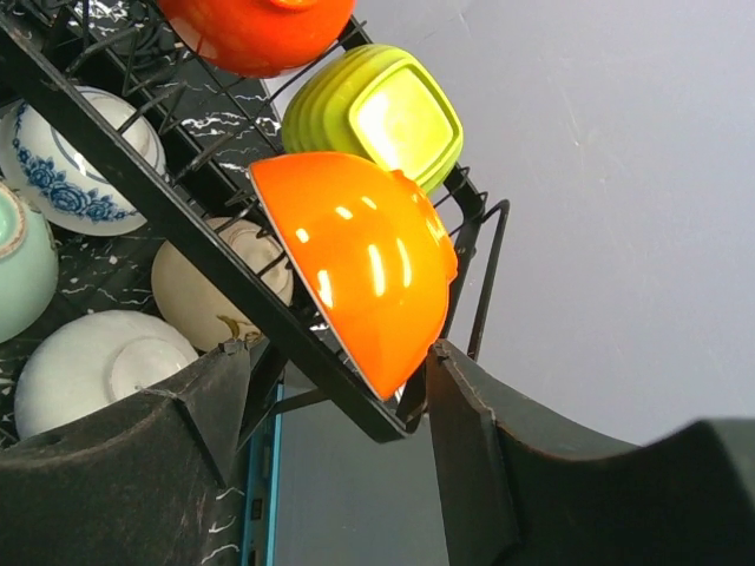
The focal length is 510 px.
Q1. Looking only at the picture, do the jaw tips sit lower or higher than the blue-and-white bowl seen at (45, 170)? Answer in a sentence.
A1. The jaw tips are lower in the picture.

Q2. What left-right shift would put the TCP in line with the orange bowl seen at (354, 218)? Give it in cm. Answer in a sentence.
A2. To be in line with the orange bowl seen at (354, 218), the fingertips should slide 0.6 centimetres to the right.

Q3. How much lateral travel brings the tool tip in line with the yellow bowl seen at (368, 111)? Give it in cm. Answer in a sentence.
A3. The off-center distance of the yellow bowl seen at (368, 111) from the gripper centerline is 1.4 centimetres to the right.

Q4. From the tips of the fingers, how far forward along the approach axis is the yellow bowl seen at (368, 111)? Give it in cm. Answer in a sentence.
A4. Along where the gripper points, the separation between its tips and the yellow bowl seen at (368, 111) is 16.1 centimetres.

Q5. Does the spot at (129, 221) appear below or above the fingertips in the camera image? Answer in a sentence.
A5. In the camera image, the spot at (129, 221) is above the fingertips.

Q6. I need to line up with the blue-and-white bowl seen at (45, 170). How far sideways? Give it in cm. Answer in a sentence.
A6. The lateral move that lines the hand up with the blue-and-white bowl seen at (45, 170) is 20.0 centimetres to the left.

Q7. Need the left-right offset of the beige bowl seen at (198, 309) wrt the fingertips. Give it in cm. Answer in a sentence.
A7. To be in line with the beige bowl seen at (198, 309), the fingertips should slide 11.1 centimetres to the left.

